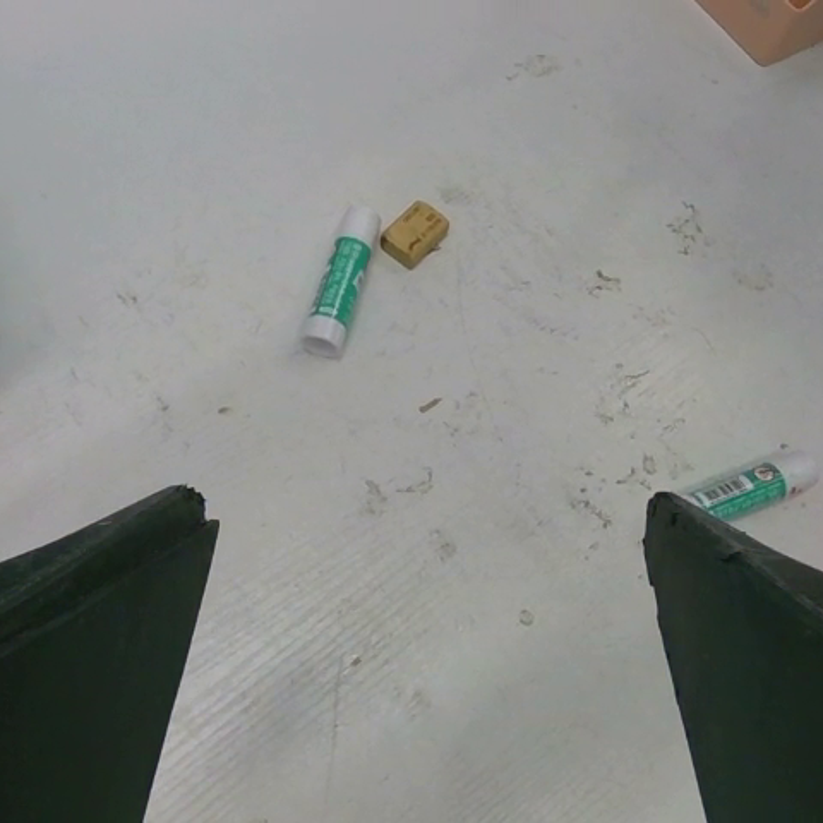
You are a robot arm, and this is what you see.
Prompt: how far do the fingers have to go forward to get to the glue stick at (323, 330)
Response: 6.8 inches

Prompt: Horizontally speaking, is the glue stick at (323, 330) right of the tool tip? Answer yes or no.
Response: No

